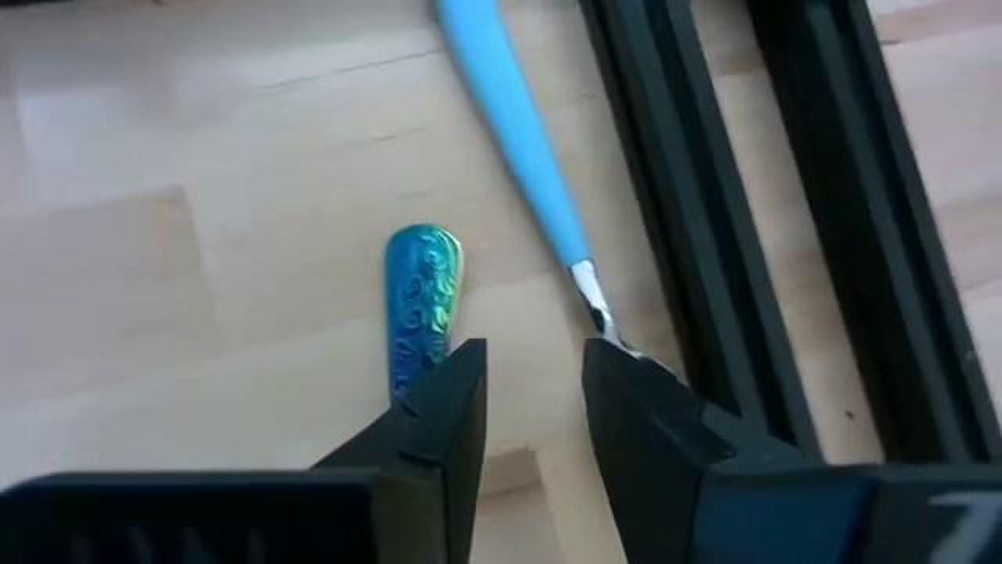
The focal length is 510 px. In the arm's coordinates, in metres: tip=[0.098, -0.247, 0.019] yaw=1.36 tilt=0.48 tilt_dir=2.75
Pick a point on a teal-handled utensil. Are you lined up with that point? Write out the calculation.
Teal-handled utensil: pixel (509, 133)
Where the gripper would land: (526, 364)
Offset right in the picture ≈ -0.005 m
Offset up in the picture ≈ 0.063 m
Picture right, in the arm's axes = (cos(yaw), sin(yaw)) = (cos(1.36), sin(1.36)) = (0.209, 0.978)
Picture up, in the arm's axes = (-sin(yaw), cos(yaw)) = (-0.978, 0.209)
Move = offset right × picture right + offset up × picture up = -0.005 × (0.209, 0.978) + 0.063 × (-0.978, 0.209) = (-0.063, 0.008) m
New position = tip + move = (0.098, -0.247) + (-0.063, 0.008) = (0.035, -0.239) m
Length of the move = √((-0.063)² + 0.008²) = 0.064 m
Lined up (within 0.02 m)? 0.064 ≥ 0.02, so no
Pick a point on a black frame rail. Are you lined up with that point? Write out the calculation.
Black frame rail: pixel (736, 204)
Where the gripper would land: (526, 364)
Offset right in the picture ≈ 0.057 m
Offset up in the picture ≈ 0.044 m
Picture right, in the arm's axes = (cos(yaw), sin(yaw)) = (cos(1.36), sin(1.36)) = (0.209, 0.978)
Picture up, in the arm's axes = (-sin(yaw), cos(yaw)) = (-0.978, 0.209)
Move = offset right × picture right + offset up × picture up = 0.057 × (0.209, 0.978) + 0.044 × (-0.978, 0.209) = (-0.031, 0.065) m
New position = tip + move = (0.098, -0.247) + (-0.031, 0.065) = (0.067, -0.182) m
Length of the move = √((-0.031)² + 0.065²) = 0.072 m
Lined up (within 0.02 m)? 0.072 ≥ 0.02, so no
